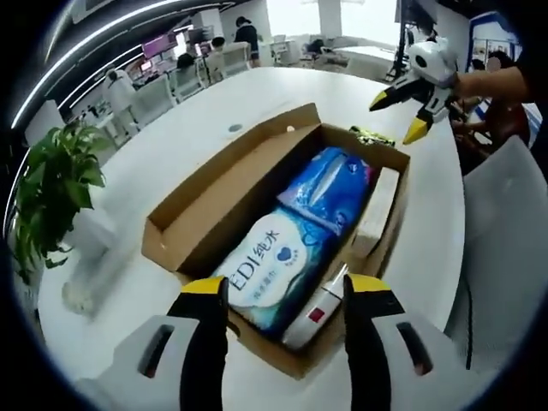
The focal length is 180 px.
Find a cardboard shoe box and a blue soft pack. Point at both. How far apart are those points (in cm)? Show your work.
Cardboard shoe box: pixel (174, 246), depth ≈ 19.5 cm
Blue soft pack: pixel (326, 194), depth ≈ 22.3 cm
Offset in the image plane ≈ 20.3 cm
Depth offset = 22.3 - 19.5 = 2.8 cm
Straight-line distance = sqrt(offset in the image plane^2 + depth offset^2) = sqrt(20.3^2 + 2.8^2) = 20.5 cm
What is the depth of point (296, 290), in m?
0.166
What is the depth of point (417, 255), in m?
0.208
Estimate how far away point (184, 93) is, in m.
2.001
